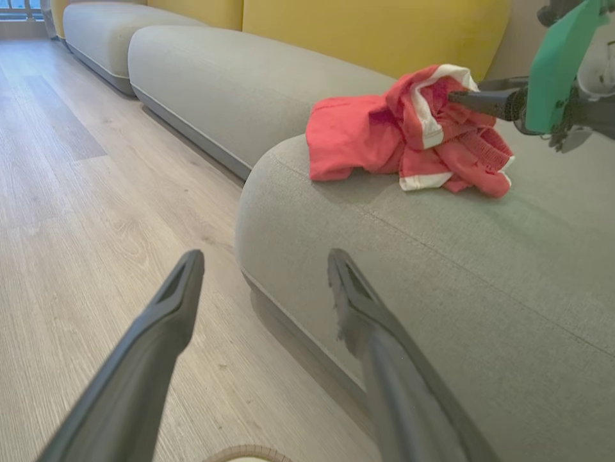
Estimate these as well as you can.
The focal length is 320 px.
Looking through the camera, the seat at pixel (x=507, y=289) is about 32.2 cm away.
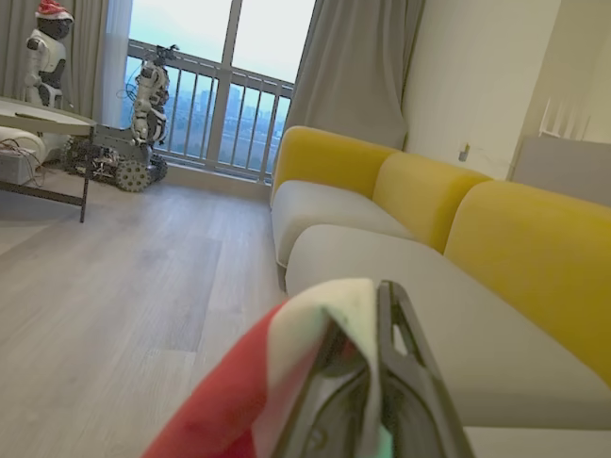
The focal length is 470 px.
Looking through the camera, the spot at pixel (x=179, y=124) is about 393.7 cm away.
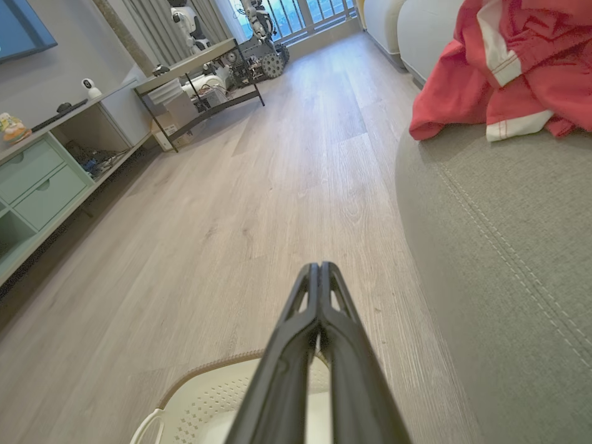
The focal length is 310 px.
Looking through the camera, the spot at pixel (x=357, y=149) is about 121.9 cm away.
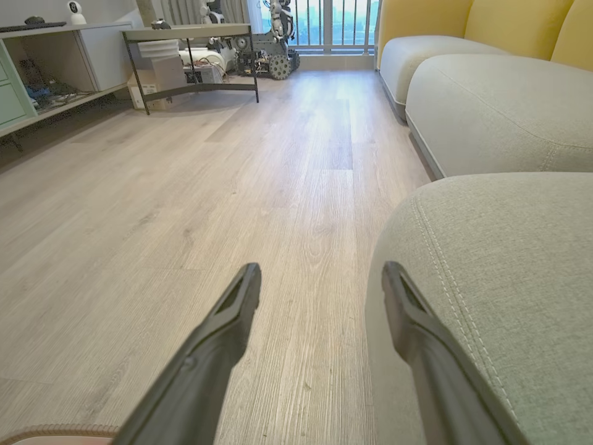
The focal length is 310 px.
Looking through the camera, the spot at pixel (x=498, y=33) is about 166.1 cm away.
